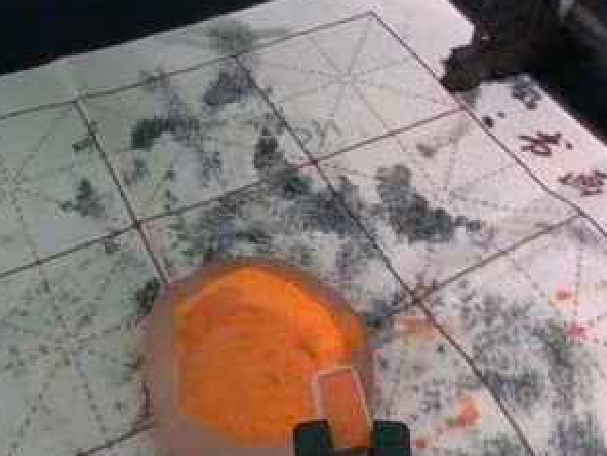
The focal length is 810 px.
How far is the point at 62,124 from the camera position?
1.429 feet

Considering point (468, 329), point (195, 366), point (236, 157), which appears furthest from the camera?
point (236, 157)

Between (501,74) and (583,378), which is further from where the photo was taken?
(501,74)

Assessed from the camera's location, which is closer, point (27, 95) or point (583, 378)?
point (583, 378)

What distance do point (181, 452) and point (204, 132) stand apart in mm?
186

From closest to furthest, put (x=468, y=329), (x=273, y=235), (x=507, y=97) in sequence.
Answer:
(x=468, y=329) < (x=273, y=235) < (x=507, y=97)

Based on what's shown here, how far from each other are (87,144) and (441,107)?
0.197 m

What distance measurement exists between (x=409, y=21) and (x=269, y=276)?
0.226 m

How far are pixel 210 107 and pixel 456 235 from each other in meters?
0.155

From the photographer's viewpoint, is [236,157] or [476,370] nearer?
[476,370]

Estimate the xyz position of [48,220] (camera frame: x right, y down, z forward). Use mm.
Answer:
(-125, -4, 396)

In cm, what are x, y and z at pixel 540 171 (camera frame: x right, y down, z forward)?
(12.5, -3.0, 42.5)

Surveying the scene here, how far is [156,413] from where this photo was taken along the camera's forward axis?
1.059 feet

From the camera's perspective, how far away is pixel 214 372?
1.092 ft

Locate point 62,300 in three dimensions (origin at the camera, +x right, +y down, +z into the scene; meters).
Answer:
(-0.109, 0.033, 0.368)

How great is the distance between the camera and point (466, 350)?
0.352 m

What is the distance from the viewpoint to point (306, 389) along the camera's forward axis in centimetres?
32.9

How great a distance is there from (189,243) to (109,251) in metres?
0.038

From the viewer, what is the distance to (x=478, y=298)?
36.9cm

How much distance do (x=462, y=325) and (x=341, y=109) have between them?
0.495 feet

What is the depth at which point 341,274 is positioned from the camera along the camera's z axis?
1.251 feet

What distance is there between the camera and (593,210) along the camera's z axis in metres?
0.400

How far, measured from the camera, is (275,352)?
339 millimetres
